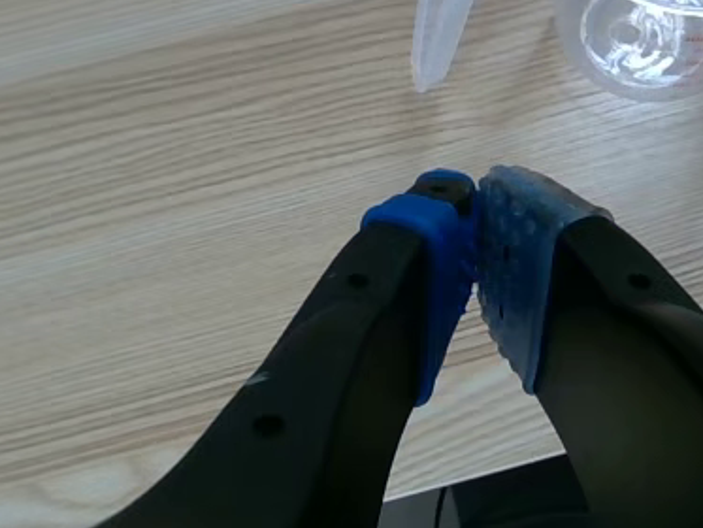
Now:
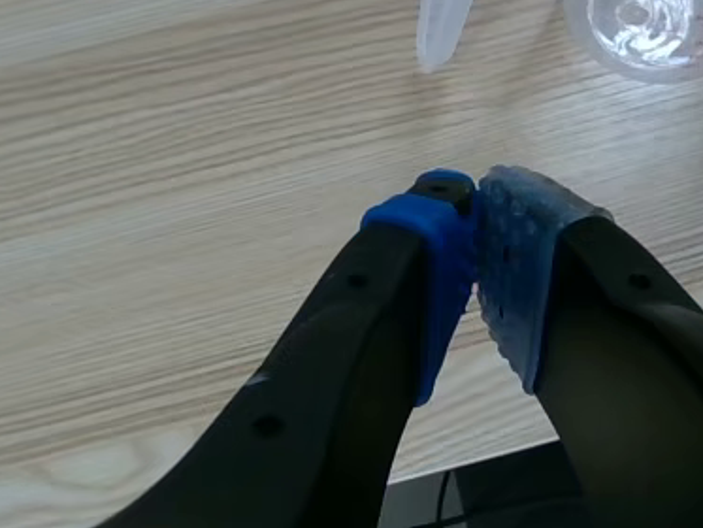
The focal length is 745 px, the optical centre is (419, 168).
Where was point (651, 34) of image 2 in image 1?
[643, 53]
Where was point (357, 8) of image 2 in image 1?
[352, 27]
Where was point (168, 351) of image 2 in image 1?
[164, 369]
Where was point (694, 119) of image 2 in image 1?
[686, 137]
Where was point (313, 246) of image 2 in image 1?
[309, 263]
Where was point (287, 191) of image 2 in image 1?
[283, 209]
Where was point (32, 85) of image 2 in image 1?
[30, 104]
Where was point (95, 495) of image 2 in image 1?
[91, 514]
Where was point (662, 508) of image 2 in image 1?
on the gripper
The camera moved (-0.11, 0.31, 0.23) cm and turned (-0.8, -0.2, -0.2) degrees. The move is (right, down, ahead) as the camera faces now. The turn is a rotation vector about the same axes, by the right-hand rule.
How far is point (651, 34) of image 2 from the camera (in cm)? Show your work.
Same point in image 1: (643, 53)
Lens distortion: small
Without the rotation = (643, 53) rotated by (0.8, 0.2, 0.2) degrees = (647, 43)
Parallax in y = 43 - 34 = 9 px, too small to triangulate
Estimated depth ≈ 28.8 cm
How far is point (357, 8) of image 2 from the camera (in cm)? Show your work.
Same point in image 1: (352, 27)
Lens distortion: small
Without the rotation = (352, 27) rotated by (0.8, 0.2, 0.2) degrees = (355, 16)
Parallax in y = 16 - 8 = 8 px, too small to triangulate
Estimated depth ≈ 31.6 cm
